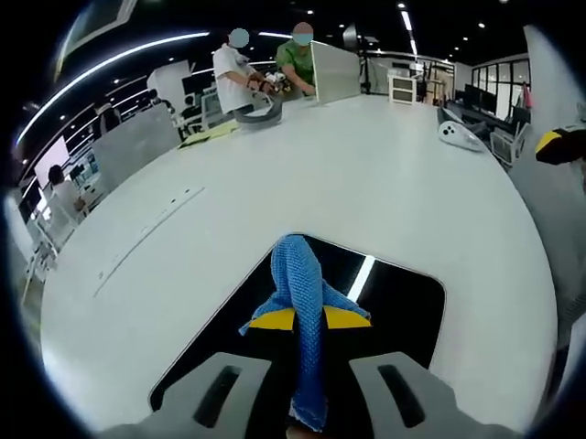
Input: Please report the distance between the lens and the point at (269, 200). Measure in inches.
Output: 9.8
Input: Camera-to-point at (436, 345) range? Measure in inches.
Output: 3.6
Input: Tell me the distance from the camera to the point at (196, 101). Measure in inches.
Output: 108.6
Input: Identify the one closer to the camera: the point at (185, 245) or the point at (272, 321).
Output: point at (272, 321)
Input: does the point at (387, 123) exceed 10 in in distance from the camera
Output: yes
Input: Estimate how far from the lens the point at (384, 151) is. Measure in inches.
Output: 13.3
Input: If I drew a straight line from the point at (272, 321) to the point at (269, 200), how long would it be? Measure in inches.
Output: 7.2
